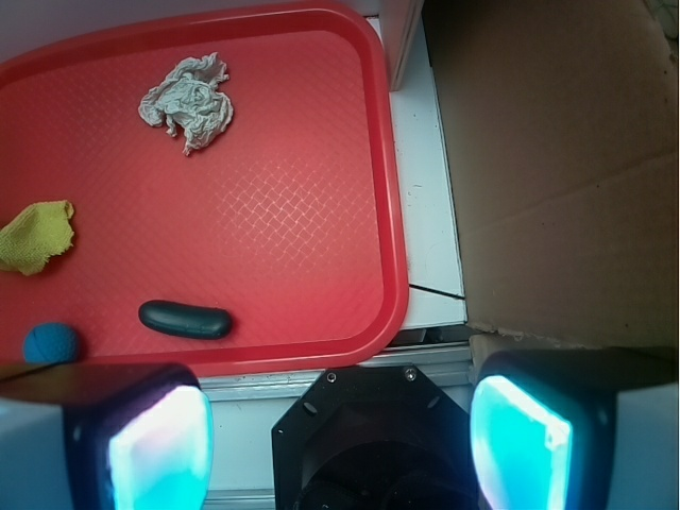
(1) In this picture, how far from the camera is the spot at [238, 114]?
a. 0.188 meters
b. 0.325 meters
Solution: b.
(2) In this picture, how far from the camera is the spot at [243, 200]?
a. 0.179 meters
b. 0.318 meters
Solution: b.
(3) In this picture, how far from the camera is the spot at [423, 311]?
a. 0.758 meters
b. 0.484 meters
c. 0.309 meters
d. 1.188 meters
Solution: c.
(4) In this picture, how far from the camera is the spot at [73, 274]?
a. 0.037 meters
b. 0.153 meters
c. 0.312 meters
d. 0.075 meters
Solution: c.
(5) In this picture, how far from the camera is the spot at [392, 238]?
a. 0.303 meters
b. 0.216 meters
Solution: a.
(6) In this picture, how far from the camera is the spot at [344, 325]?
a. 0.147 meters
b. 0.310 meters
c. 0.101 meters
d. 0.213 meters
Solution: b.
